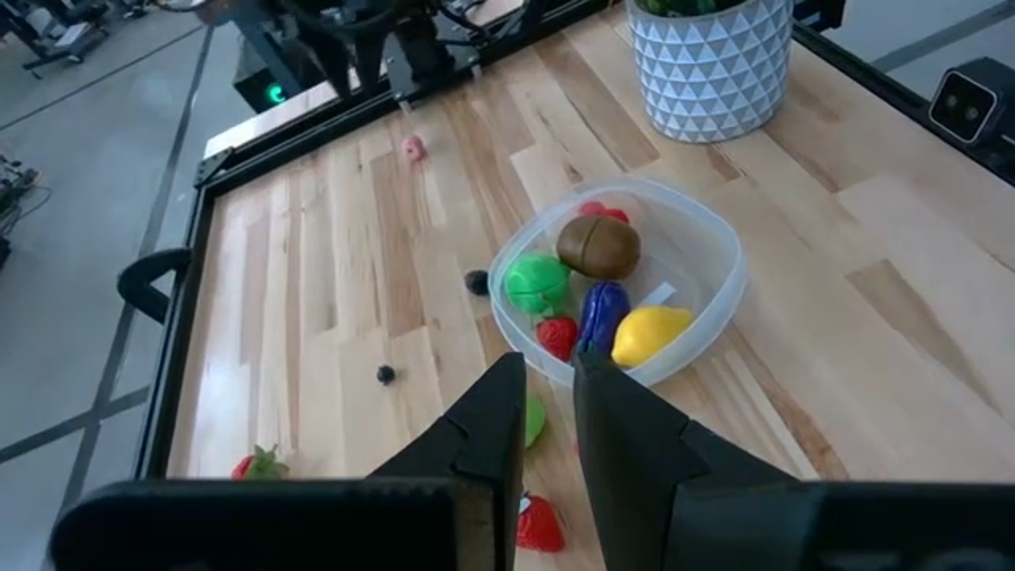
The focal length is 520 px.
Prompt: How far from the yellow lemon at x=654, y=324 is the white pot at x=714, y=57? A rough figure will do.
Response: about 232 millimeters

